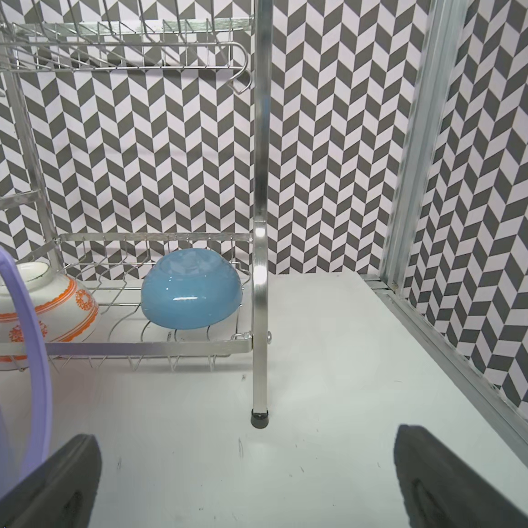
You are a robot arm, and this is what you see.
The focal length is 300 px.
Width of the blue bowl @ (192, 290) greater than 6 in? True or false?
false

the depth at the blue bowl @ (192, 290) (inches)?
11.8 in

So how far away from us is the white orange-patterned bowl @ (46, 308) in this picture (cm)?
26.5 cm

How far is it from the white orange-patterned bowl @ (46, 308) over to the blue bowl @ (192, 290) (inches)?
5.1 in

